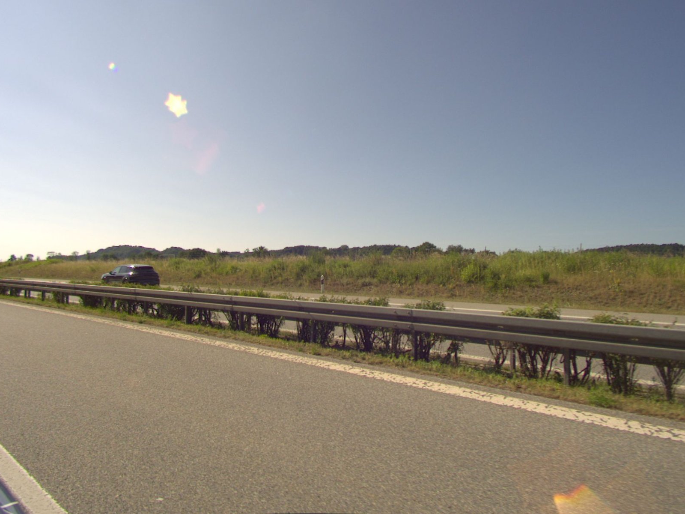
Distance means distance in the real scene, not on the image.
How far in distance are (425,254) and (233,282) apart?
15.5 meters

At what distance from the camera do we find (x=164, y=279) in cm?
2297

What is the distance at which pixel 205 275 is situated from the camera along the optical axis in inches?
1495

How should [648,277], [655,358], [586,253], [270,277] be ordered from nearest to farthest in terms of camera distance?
[655,358]
[648,277]
[586,253]
[270,277]

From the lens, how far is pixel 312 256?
33135mm

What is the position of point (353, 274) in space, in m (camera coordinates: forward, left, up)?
(28.59, -0.70, -1.16)

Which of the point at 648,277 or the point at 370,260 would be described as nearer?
the point at 648,277

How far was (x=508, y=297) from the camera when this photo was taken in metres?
21.8

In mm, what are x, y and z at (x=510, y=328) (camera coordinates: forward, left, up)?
(5296, -2010, -832)

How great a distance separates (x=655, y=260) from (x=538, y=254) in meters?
5.34

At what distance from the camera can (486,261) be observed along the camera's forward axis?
24966 millimetres

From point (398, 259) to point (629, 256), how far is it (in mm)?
12427

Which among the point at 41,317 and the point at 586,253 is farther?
the point at 586,253

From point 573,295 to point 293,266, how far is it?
18.3 metres

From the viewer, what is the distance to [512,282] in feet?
74.7

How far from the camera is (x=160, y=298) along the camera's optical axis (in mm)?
10227

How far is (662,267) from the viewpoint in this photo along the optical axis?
66.8 feet

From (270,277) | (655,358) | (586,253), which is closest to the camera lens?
(655,358)

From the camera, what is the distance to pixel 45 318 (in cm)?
1111

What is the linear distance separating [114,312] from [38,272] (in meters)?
61.3

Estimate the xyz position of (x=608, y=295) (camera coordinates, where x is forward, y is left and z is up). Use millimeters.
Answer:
(19770, -11704, -1644)

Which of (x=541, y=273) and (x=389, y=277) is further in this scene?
(x=389, y=277)

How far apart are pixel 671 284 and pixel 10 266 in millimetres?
89272
